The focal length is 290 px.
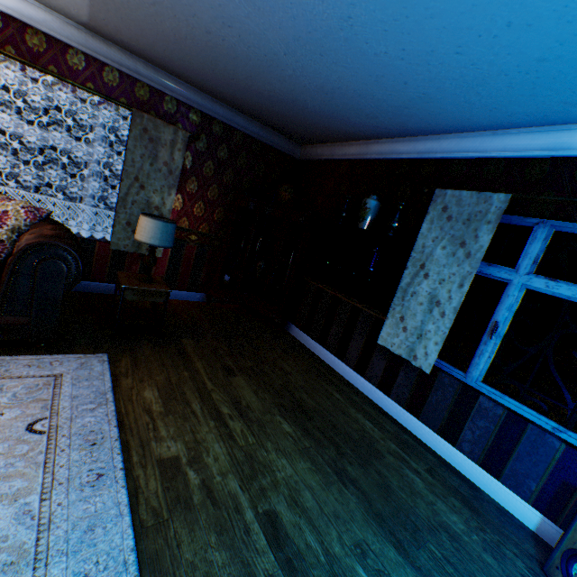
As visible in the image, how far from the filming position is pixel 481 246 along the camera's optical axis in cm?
278

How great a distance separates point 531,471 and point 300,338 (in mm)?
3134

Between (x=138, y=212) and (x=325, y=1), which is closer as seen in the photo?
(x=325, y=1)

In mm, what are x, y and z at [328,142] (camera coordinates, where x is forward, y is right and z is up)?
(4648, 646, 2346)

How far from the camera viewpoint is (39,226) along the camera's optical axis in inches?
113

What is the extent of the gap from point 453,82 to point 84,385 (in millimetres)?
3869

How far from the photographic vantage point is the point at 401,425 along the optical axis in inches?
130

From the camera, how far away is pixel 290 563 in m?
1.61

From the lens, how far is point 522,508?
2.43 meters

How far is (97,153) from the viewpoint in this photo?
3.84 m

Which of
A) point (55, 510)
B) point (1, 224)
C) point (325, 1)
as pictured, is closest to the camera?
point (55, 510)

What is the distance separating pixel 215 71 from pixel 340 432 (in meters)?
4.21

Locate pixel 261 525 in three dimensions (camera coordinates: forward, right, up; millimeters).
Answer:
(1763, -168, -1446)

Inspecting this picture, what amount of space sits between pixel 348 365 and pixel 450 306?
63.8 inches

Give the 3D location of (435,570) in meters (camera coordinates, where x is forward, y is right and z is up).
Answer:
(1.81, 0.93, -1.77)

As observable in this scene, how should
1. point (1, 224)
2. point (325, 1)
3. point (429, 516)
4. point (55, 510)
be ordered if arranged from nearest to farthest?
1. point (55, 510)
2. point (325, 1)
3. point (429, 516)
4. point (1, 224)

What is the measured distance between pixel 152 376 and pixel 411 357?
9.00 feet

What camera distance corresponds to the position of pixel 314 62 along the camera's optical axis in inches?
102

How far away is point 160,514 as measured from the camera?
1.65 m

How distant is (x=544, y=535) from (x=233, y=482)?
252 cm

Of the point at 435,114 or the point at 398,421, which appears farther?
the point at 398,421

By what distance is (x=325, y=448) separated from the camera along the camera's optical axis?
2.57 m

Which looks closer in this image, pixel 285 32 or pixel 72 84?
pixel 285 32
